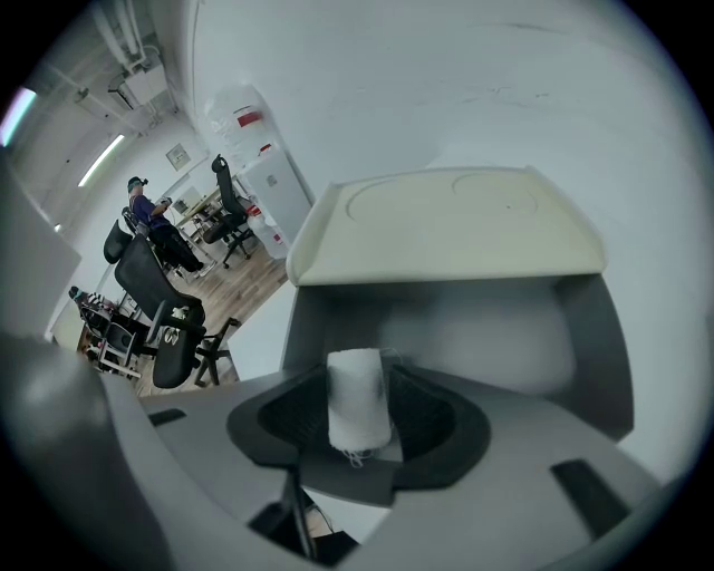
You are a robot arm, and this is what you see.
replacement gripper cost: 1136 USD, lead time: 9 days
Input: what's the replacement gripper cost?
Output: 1136 USD
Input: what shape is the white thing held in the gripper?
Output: roughly cylindrical
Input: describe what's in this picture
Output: A wide-angle gripper view shows a white roll in front of an open grey box with a cream lid, with office chairs and people in the room to the left.
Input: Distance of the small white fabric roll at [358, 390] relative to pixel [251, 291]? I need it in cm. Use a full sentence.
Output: The actual distance between pixel [251, 291] and the small white fabric roll at [358, 390] is close to 159.0 centimeters.
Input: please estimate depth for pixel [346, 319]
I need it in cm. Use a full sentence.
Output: The z-distance from the camera to pixel [346, 319] is 15.0 centimeters.
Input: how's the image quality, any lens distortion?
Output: strong fisheye distortion, dark corners, a bit soft
